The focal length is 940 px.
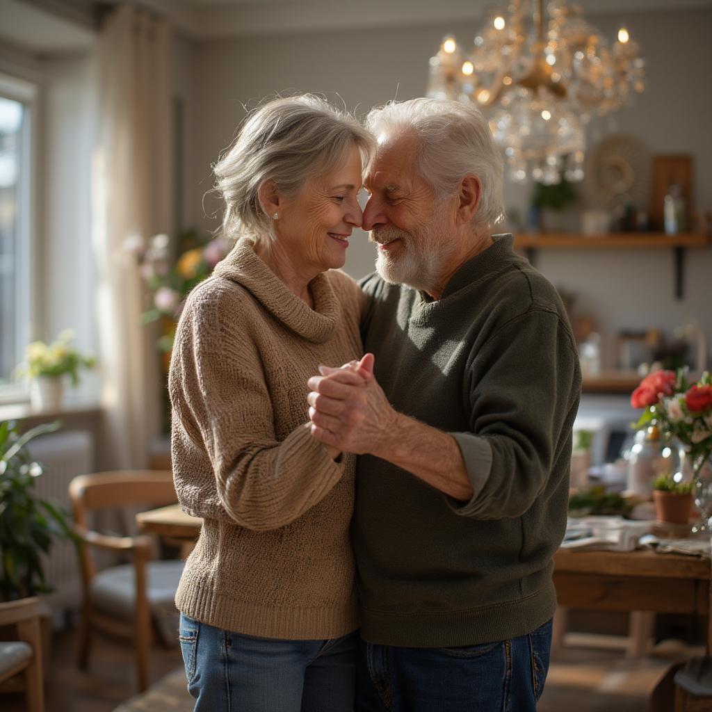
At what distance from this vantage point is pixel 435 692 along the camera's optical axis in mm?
1562

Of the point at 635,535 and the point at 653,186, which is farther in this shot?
the point at 653,186

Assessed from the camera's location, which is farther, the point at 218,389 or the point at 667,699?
the point at 667,699

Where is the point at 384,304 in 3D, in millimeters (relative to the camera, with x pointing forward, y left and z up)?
(1922, -59, 104)

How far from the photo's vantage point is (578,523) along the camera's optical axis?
2.57m

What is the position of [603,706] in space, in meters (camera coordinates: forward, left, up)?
(3.46, -0.91, -1.29)

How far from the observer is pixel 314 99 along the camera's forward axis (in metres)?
1.68

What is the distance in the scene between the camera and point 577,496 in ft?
9.05

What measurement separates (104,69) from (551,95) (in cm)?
241

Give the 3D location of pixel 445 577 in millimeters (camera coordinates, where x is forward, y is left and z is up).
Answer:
(1561, -148, -367)

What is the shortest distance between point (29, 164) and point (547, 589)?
4.25m

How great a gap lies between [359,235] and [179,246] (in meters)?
1.15

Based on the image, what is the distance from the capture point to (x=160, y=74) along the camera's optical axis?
5.27m

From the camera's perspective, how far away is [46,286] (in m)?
5.14

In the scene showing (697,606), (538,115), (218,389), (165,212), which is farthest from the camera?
(165,212)

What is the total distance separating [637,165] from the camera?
5867 millimetres

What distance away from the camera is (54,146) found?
16.8ft

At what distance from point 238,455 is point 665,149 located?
199 inches

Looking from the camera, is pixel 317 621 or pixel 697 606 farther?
pixel 697 606

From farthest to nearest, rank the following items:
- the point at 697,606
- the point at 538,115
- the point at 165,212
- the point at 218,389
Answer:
1. the point at 165,212
2. the point at 538,115
3. the point at 697,606
4. the point at 218,389

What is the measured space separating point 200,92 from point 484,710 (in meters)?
5.43

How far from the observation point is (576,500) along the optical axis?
2744 millimetres

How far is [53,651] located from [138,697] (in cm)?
82
